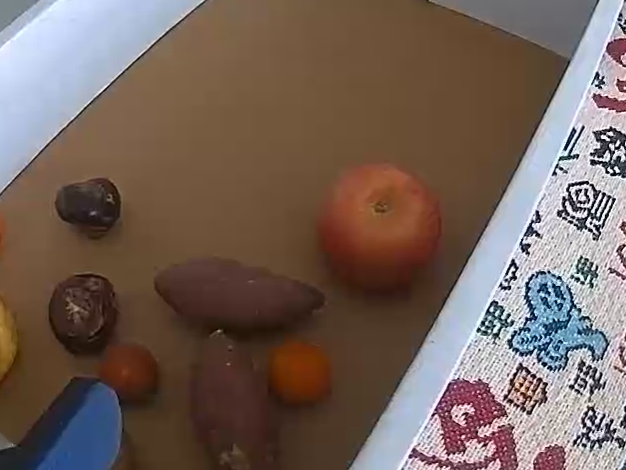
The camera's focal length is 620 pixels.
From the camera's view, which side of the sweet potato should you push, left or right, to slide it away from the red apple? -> right
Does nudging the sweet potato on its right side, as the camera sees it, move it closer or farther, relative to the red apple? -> farther
